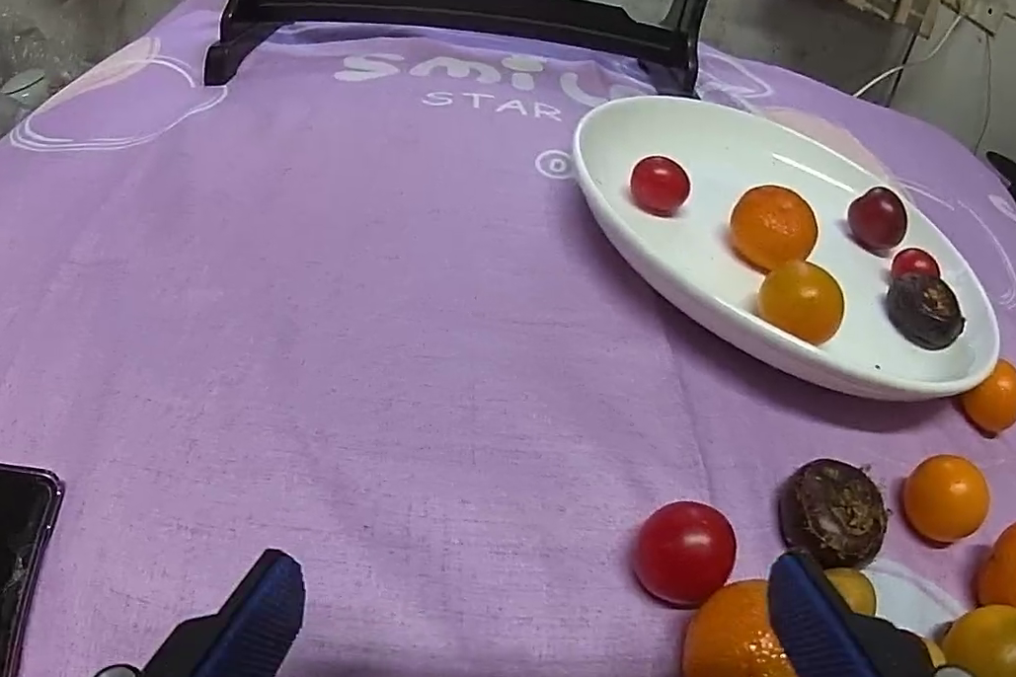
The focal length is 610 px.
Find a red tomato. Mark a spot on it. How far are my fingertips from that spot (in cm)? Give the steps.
Where the fingertips would meet: at (532, 551), depth: about 13.1 cm
Red tomato: at (682, 561), depth: about 15.7 cm
Ahead = object depth - fingertip depth = 15.7 - 13.1 = 2.6 cm
Right of the fingertips: about 4.1 cm
Down from the fingertips: about 1.1 cm
Distance = sqrt(ahead^2 + right^2 + down^2) = sqrt(2.6^2 + 4.1^2 + 1.1^2) = 5.0 cm
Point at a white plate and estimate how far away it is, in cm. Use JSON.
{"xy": [732, 151], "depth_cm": 36.2}
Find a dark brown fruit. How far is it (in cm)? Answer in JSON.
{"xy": [830, 507], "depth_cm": 18.0}
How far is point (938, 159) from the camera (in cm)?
48.7
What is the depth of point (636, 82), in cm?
42.9
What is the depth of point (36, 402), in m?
0.163
